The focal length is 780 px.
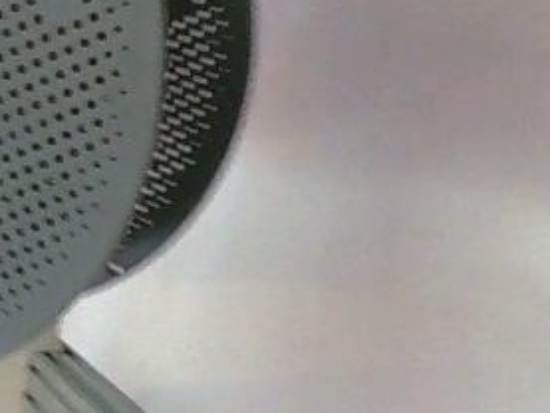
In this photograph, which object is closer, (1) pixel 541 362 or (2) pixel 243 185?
(1) pixel 541 362

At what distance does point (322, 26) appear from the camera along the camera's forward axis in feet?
1.52

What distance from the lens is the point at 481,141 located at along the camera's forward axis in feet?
1.15

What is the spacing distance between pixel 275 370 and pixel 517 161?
0.21 meters

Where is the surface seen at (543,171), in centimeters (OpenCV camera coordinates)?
(11.4, -1.5, 32.0)

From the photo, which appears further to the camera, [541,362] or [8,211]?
[541,362]

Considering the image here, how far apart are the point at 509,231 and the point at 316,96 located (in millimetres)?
168

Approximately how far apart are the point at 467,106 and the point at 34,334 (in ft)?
0.74

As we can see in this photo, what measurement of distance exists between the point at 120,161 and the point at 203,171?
0.06m

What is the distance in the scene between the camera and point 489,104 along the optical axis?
1.139ft

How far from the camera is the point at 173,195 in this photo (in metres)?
0.25

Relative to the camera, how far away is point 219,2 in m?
0.24

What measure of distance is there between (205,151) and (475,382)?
0.17m

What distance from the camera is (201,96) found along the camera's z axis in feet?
0.81

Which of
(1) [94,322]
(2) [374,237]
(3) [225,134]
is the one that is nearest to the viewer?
(3) [225,134]

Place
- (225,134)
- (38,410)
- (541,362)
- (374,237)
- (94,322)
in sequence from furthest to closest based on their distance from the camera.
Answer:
(38,410) → (94,322) → (374,237) → (541,362) → (225,134)

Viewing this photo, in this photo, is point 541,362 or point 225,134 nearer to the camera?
point 225,134

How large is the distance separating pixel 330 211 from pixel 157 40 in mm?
269

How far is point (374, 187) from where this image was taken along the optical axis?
411 mm

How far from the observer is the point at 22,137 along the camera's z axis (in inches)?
7.80

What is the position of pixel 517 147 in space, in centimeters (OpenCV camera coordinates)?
(10.6, -2.6, 33.2)

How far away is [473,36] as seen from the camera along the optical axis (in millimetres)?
359

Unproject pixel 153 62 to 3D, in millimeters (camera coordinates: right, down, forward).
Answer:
(-27, -33, 183)
